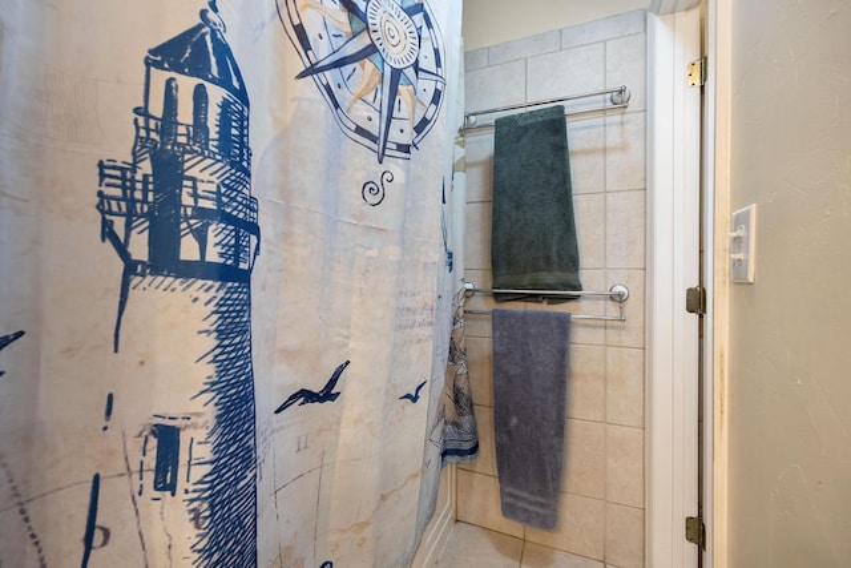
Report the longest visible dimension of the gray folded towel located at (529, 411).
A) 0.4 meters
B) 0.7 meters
B
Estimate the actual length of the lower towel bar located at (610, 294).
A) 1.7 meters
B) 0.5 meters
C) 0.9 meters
B
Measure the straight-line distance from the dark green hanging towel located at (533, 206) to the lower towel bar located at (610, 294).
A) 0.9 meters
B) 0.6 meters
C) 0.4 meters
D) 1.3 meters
C
